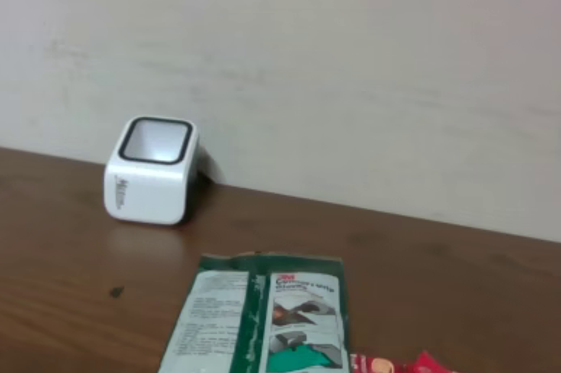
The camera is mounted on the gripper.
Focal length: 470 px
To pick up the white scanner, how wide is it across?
3.6 inches
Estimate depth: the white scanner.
19.6 inches
